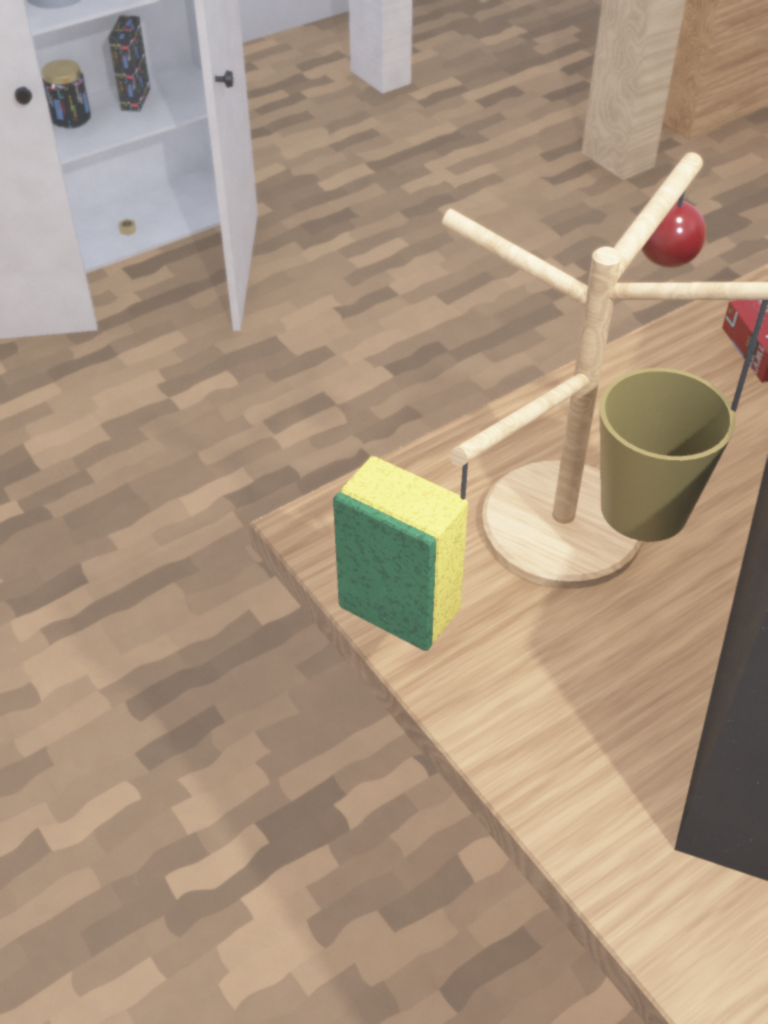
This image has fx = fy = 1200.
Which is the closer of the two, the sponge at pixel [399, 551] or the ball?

The sponge is in front.

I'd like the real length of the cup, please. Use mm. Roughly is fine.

It comes to about 101 mm.

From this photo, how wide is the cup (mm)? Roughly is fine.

Somewhere near 71 mm.

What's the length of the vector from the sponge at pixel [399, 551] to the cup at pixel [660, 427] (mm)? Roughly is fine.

Approximately 212 mm.

